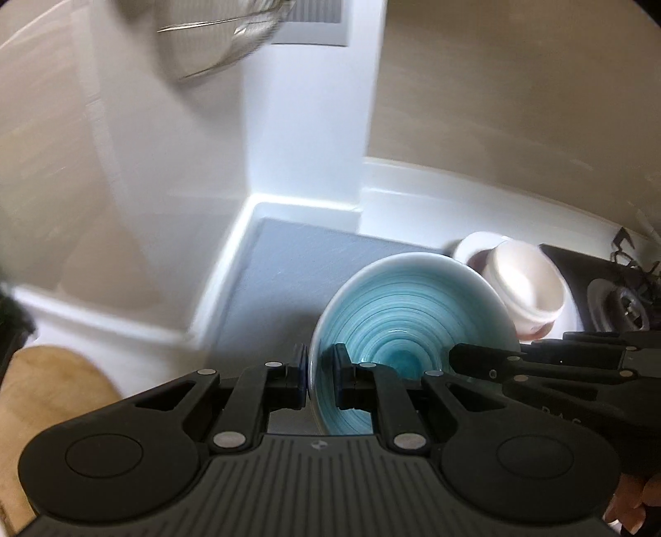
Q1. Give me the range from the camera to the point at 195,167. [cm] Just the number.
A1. 21.2

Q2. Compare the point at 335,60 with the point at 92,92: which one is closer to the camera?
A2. point at 92,92

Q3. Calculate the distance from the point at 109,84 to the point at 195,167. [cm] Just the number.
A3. 12.4

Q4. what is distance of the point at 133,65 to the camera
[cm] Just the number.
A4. 9.8

